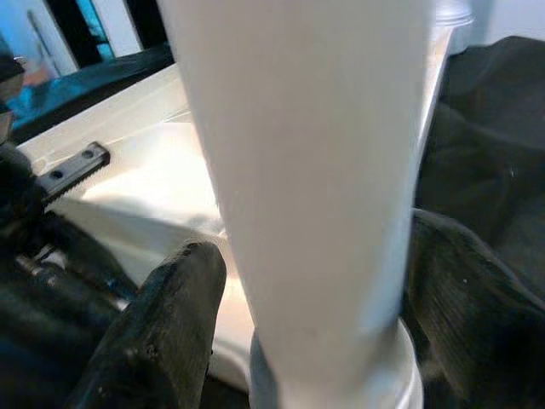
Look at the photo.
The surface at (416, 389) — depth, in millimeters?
92 mm.

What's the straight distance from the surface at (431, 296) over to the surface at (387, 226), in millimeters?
18 mm.

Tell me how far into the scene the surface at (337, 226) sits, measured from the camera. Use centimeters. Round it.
6 cm.

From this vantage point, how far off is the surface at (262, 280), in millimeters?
76 mm.

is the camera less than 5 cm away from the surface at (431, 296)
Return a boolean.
False

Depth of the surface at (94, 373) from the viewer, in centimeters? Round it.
6 cm.

